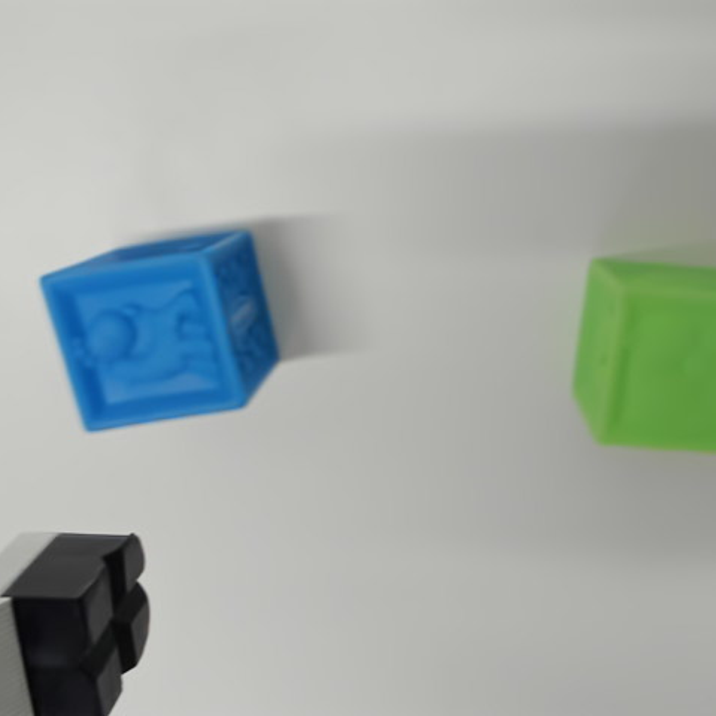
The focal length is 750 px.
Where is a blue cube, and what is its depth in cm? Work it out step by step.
Location: (161, 324)
Edges: (63, 355), (266, 307)
Span in the image = sqrt((266 - 63)**2 + (355 - 307)**2) = 209 px
Physical span ~ 7.1 cm
Distance from the camera = focal length * physical span / span in the image = 750 * 7.1 / 209 = 25.5 cm
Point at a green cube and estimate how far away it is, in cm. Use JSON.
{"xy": [679, 342], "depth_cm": 24.4}
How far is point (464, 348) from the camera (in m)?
0.300
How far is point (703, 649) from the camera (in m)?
0.340
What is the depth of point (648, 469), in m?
0.315
